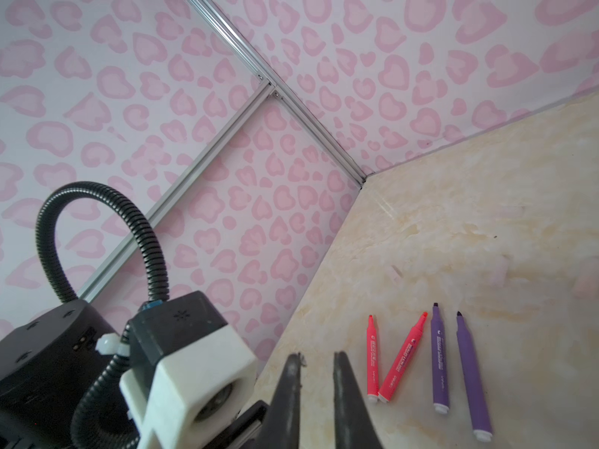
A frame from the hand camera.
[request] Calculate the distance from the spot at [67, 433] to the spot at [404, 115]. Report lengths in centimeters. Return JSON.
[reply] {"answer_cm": 69.4}
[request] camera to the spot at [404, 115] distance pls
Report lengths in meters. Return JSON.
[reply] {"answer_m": 0.599}
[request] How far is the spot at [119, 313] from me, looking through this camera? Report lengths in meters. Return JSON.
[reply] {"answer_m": 0.573}
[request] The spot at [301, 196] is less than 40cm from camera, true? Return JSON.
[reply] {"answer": false}
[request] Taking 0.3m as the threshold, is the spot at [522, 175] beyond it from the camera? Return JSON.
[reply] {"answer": true}
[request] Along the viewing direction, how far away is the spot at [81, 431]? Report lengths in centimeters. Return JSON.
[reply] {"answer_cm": 13.3}
